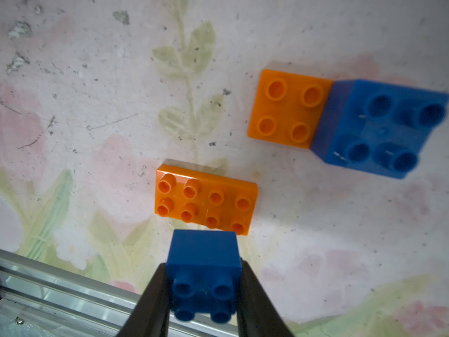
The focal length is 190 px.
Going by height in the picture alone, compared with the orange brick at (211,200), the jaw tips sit lower.
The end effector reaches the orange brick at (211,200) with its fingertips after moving 1 cm right, 2 cm up and 3 cm forward.
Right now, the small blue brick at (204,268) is 2 cm from the gripper tips.
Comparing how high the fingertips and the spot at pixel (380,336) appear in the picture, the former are higher.
